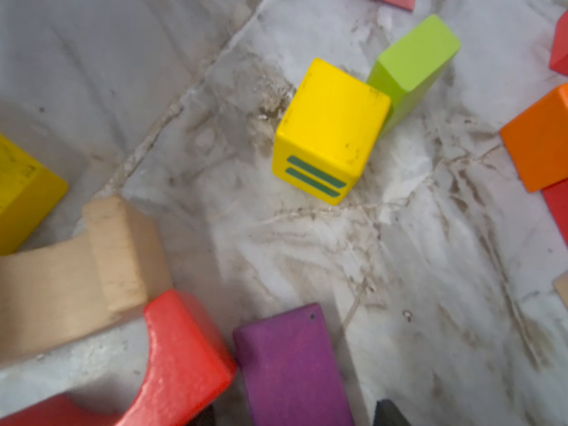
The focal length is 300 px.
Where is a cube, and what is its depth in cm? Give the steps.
Position in the image: (327, 133)
Edges: (286, 111), (369, 155)
Size in the image = sqrt((369 - 286)**2 + (155 - 111)**2) = 94 px
True size ~ 2.8 cm
Depth = focal length * true size / size in the image = 300 * 2.8 / 94 = 8.9 cm
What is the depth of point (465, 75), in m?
0.135
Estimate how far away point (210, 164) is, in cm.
11.4
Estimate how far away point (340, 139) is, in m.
0.091
